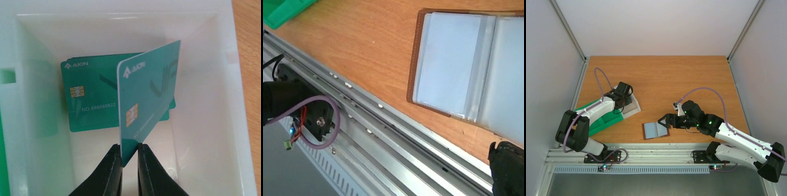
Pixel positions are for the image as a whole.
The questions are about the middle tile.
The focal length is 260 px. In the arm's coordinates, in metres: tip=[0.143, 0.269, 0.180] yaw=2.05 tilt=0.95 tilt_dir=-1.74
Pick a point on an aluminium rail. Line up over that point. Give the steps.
Aluminium rail: pixel (376, 124)
Where the gripper would land: (517, 115)
Offset right in the picture ≈ -0.179 m
Offset up in the picture ≈ -0.032 m
Picture right, in the arm's axes = (cos(yaw), sin(yaw)) = (cos(2.05), sin(2.05)) = (-0.461, 0.887)
Picture up, in the arm's axes = (-sin(yaw), cos(yaw)) = (-0.887, -0.461)
Move = offset right × picture right + offset up × picture up = -0.179 × (-0.461, 0.887) + (-0.032) × (-0.887, -0.461) = (0.111, -0.144) m
New position = tip + move = (0.143, 0.269) + (0.111, -0.144) = (0.254, 0.125) m
Distance to move = √(0.111² + (-0.144)²) = 0.182 m
Already lined up (within 0.02 m)? 0.182 ≥ 0.02, so no
